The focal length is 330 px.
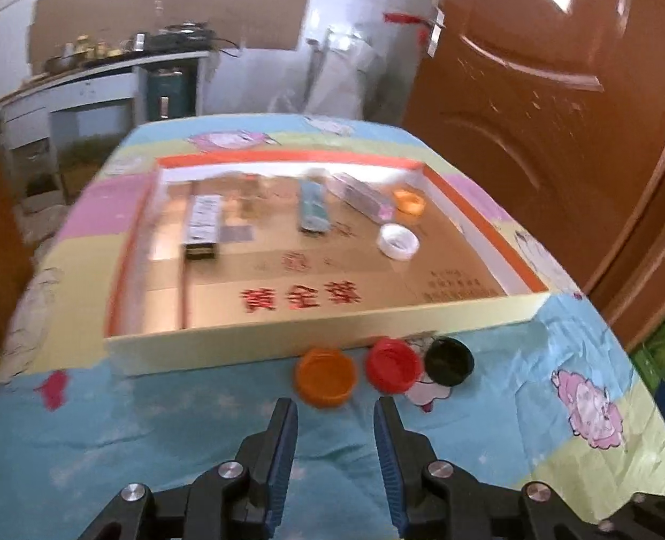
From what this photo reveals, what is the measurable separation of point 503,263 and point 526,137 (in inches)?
21.44

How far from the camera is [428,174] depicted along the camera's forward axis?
370mm

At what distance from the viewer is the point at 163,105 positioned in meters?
1.366

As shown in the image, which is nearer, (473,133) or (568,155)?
(568,155)

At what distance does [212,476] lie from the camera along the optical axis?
0.226 feet

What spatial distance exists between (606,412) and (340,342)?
0.227 m

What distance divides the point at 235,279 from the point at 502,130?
75.9 centimetres

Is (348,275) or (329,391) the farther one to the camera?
(348,275)

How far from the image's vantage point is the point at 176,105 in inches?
54.65

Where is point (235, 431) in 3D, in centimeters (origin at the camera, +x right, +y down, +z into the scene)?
(-4.7, 7.4, 13.6)

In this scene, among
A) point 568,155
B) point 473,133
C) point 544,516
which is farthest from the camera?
point 473,133

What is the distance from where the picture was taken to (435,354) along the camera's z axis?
0.604 ft

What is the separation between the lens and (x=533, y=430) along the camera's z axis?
0.519 feet

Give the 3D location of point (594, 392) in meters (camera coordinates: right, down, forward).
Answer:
(0.214, 0.089, 0.190)

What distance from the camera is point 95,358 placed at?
14.6 centimetres

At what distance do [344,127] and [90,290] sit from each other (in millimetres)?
515

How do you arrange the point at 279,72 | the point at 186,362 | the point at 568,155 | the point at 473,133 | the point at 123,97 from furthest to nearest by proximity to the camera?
the point at 279,72 → the point at 123,97 → the point at 473,133 → the point at 568,155 → the point at 186,362

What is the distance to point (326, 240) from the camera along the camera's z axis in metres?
0.257

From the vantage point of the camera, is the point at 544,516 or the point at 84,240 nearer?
the point at 544,516

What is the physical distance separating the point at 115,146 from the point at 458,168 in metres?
1.717

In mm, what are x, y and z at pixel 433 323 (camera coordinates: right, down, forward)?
(62, 32, 193)

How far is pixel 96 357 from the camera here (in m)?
0.147

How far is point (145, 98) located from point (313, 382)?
1763 millimetres
